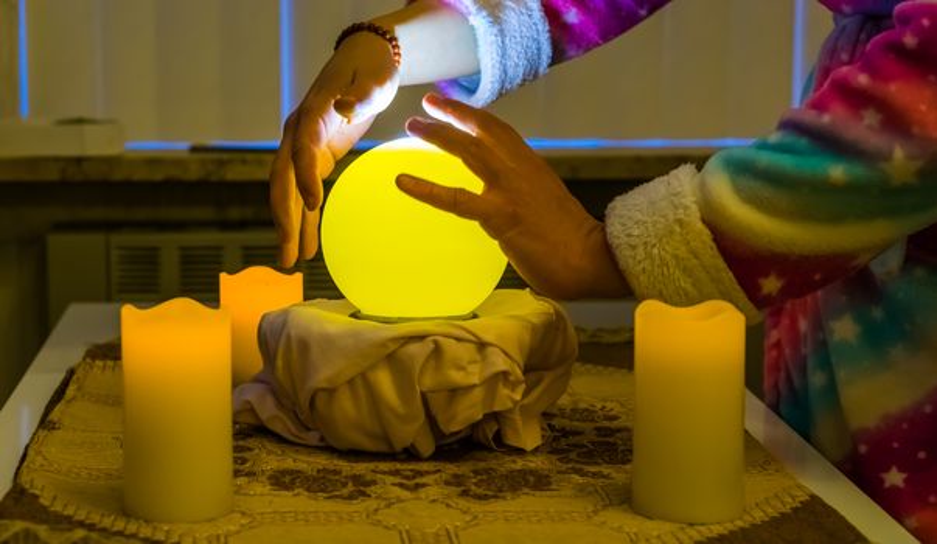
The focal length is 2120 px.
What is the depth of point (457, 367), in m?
1.64
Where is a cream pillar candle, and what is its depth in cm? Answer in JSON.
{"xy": [689, 412], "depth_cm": 149.9}
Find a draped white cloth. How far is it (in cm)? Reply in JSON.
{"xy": [409, 376], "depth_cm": 163.1}
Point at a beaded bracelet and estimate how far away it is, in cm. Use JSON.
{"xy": [378, 33], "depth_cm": 178.7}
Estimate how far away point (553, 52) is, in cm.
188.4
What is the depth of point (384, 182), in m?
1.64
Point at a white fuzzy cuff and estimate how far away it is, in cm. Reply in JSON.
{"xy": [670, 244], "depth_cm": 154.1}
